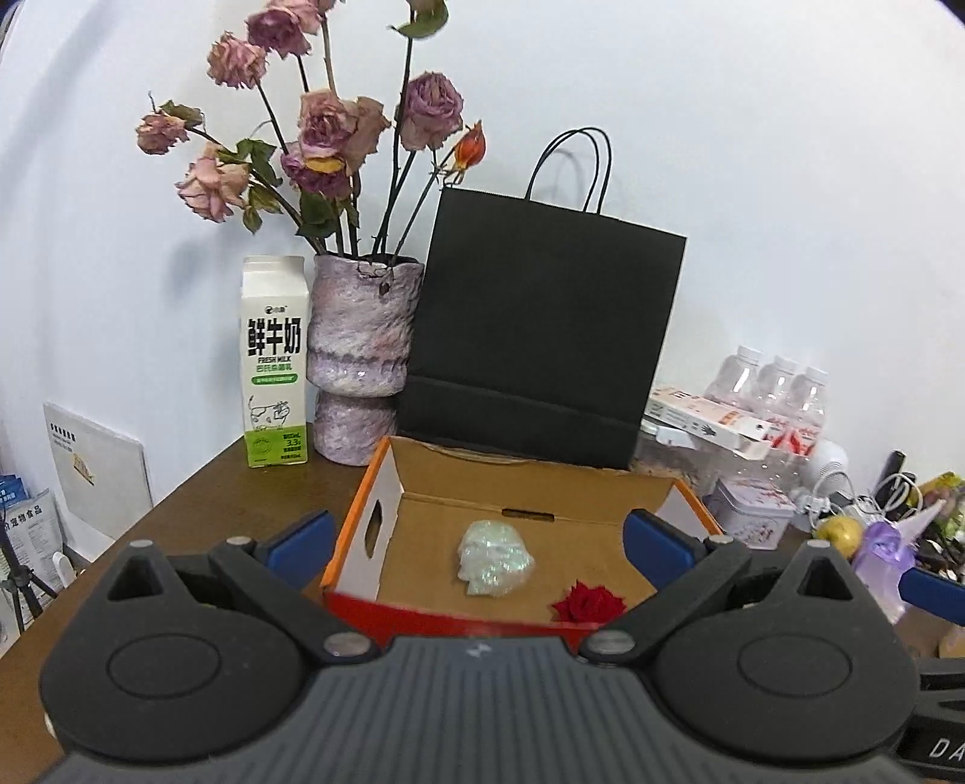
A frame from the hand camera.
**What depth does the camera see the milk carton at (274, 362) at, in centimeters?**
44.8 cm from the camera.

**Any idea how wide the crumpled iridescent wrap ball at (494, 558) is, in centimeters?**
Looks like 6.2 cm.

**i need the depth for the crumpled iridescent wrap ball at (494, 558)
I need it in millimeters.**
Around 339 mm.

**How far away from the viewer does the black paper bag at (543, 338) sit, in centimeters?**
It's about 45.4 cm away.

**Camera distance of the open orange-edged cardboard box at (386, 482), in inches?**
It's 16.8 in away.

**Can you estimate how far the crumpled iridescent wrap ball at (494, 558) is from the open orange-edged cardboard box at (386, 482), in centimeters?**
approx 14.2 cm

